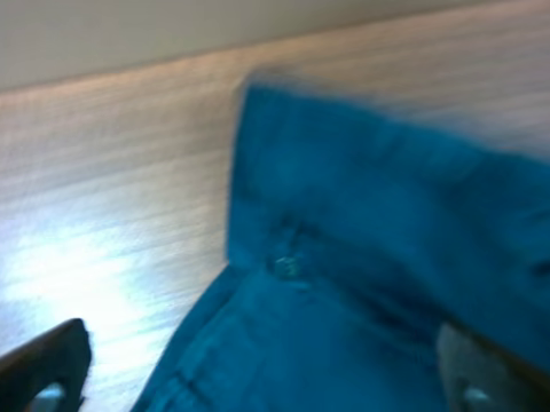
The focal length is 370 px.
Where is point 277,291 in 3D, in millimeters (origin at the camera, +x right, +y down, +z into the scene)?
(2, 68, 296)

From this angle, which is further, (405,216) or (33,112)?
(33,112)

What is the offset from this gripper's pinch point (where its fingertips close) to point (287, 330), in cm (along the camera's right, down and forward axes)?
(1.2, 6.3, 19.4)

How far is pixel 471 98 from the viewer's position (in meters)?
0.34

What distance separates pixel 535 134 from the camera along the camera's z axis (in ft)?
1.10

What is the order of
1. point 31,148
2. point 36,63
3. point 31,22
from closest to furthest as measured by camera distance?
1. point 31,22
2. point 36,63
3. point 31,148

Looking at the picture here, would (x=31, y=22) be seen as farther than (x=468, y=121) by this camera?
No

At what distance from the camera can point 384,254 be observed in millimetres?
303

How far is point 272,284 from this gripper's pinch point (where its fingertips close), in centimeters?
20.5

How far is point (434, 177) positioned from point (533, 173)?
82 millimetres

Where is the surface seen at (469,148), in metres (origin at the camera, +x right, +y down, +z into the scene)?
(0.172, -0.051, 0.332)

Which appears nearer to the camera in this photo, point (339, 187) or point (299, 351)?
point (299, 351)

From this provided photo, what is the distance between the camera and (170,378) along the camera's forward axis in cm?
28.3

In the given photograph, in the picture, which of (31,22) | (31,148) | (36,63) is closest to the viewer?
(31,22)

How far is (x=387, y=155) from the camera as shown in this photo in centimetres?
33.1

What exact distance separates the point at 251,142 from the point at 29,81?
0.675 ft

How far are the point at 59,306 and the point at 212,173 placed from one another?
172 mm

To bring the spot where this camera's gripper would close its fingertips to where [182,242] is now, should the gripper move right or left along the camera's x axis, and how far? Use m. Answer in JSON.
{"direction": "left", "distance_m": 0.076}

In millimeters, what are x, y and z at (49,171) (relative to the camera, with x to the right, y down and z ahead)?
(-205, -32, 332)

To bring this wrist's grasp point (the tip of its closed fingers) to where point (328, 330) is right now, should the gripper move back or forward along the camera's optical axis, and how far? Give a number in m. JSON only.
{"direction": "forward", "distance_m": 0.193}

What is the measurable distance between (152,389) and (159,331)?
1.71 inches

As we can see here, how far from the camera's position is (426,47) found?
353 millimetres

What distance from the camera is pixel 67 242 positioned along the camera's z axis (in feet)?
1.04

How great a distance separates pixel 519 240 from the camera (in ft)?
1.00

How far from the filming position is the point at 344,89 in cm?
34.5

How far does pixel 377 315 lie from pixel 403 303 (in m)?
0.02

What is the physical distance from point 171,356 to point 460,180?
282mm
